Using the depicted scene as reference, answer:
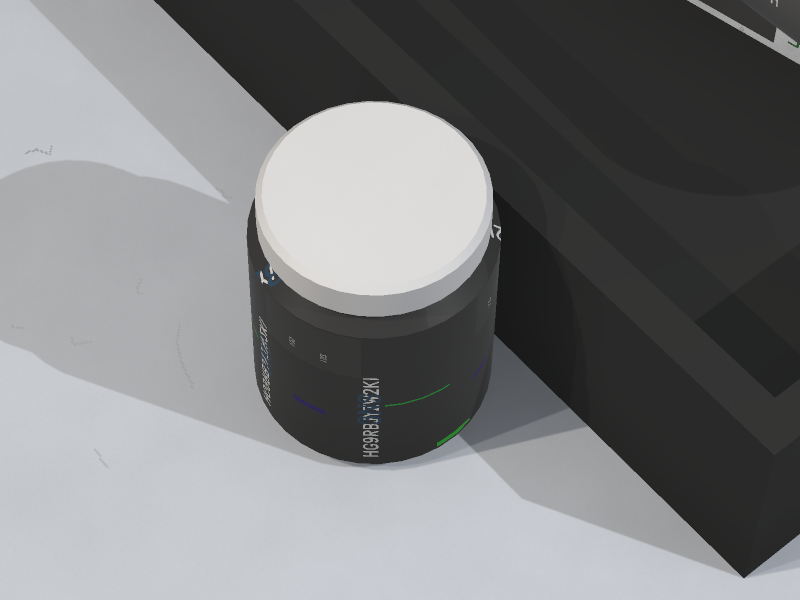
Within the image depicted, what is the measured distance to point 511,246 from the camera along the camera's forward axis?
2.775 feet

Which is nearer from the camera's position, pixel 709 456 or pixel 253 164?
pixel 709 456

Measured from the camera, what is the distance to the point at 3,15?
964 mm

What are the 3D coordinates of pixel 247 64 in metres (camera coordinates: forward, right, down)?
(0.933, -0.051, -0.079)

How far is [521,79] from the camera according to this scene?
94.7 cm

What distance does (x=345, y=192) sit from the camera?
2.634ft

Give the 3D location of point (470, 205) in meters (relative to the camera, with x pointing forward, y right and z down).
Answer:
(0.801, 0.020, -0.027)

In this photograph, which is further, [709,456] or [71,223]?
[71,223]

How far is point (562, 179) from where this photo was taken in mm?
924

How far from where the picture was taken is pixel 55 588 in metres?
0.84

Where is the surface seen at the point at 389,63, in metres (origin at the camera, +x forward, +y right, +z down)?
(0.859, -0.003, -0.073)

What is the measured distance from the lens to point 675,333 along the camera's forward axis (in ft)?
2.64

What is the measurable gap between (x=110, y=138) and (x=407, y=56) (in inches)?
4.98

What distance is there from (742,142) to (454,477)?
0.16 m

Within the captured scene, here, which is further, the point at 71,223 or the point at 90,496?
the point at 71,223

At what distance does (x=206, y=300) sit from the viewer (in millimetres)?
900

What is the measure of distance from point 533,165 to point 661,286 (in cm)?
6.3

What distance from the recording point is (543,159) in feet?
3.05

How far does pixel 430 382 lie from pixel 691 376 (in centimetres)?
8.1

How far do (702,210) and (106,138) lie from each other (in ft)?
0.66
